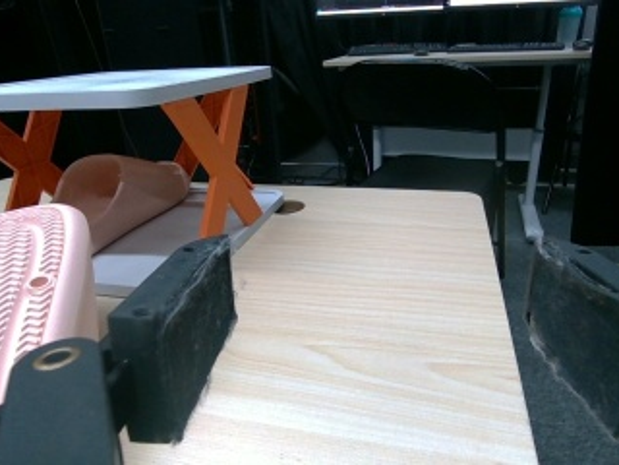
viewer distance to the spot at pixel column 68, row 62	64.8 inches.
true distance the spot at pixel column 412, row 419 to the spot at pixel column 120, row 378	8.4 inches.
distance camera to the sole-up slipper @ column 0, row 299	9.3 inches.
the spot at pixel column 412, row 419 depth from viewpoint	9.4 inches.
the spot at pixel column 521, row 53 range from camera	59.6 inches.
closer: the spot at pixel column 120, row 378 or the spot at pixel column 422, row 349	The spot at pixel column 120, row 378.
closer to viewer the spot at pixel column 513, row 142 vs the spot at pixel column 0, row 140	The spot at pixel column 0, row 140.
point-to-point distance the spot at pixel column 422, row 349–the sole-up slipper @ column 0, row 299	10.0 inches.
